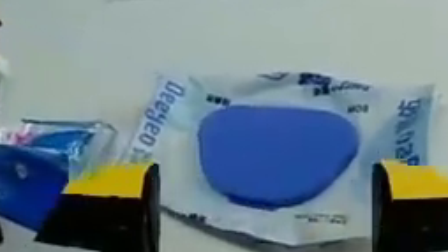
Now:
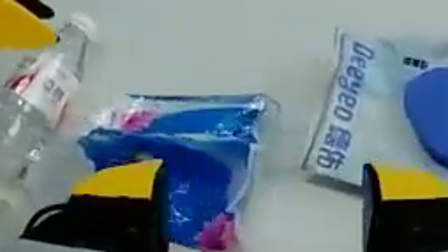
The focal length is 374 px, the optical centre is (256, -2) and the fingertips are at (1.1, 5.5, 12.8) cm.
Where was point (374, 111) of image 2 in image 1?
[175, 140]
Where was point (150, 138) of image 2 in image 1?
[27, 151]
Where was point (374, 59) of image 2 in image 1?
[184, 95]
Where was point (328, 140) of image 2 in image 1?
[133, 160]
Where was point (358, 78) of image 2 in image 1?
[164, 111]
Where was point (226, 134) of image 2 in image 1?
[75, 152]
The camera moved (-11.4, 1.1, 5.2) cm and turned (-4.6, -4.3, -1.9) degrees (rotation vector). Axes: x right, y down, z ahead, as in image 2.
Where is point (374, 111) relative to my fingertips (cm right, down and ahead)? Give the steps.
In image 1: (175, 140)
Lens distortion: too large to triangulate
Depth by eye ≈ 21.5 cm
Right of the camera ≈ 7.3 cm
Down from the camera ≈ 7.0 cm
From the fingertips = (right, down, depth) - fingertips = (7.3, 7.0, 21.5) - (1.1, 5.5, 12.8) = (6.2, 1.5, 8.7) cm
If I closed now, would that point be between the fingertips? no
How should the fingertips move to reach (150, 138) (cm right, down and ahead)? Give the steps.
In image 1: (27, 151)
Lens distortion: too large to triangulate
Depth by eye ≈ 21.4 cm
Right of the camera ≈ -6.6 cm
Down from the camera ≈ 8.7 cm
From the fingertips = (right, down, depth) - fingertips = (-6.6, 8.7, 21.4) - (1.1, 5.5, 12.8) = (-7.7, 3.2, 8.6) cm
If I closed now, would that point be between the fingertips? no
